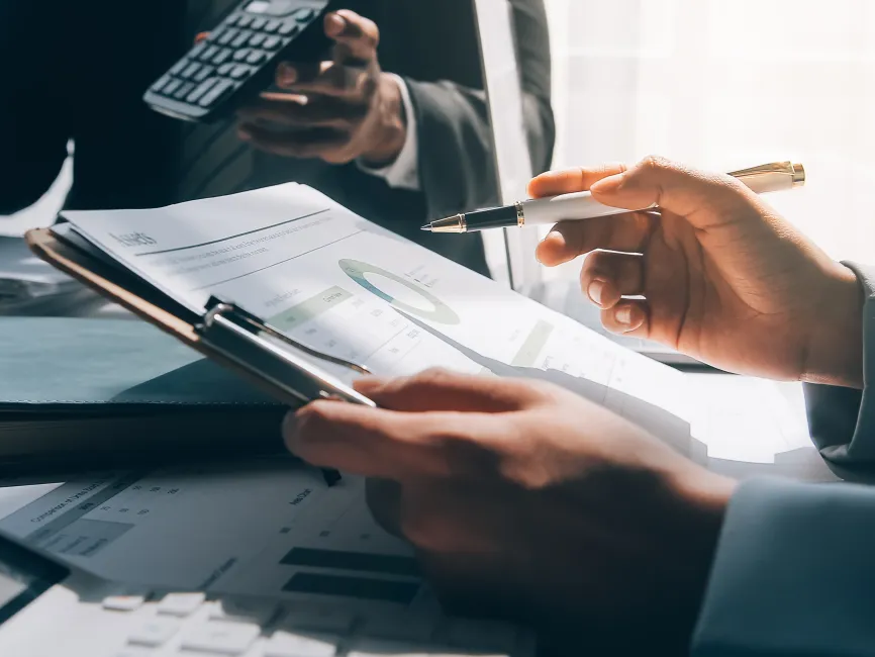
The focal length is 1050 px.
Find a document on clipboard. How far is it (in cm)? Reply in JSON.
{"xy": [344, 304], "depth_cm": 39.2}
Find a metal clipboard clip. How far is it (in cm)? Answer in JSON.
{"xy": [275, 357], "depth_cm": 30.8}
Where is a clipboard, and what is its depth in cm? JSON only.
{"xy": [206, 323], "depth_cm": 31.5}
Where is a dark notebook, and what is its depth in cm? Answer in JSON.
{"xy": [70, 393], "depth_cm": 38.1}
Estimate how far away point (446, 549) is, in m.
0.273
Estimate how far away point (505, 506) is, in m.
0.272
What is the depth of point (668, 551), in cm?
27.3
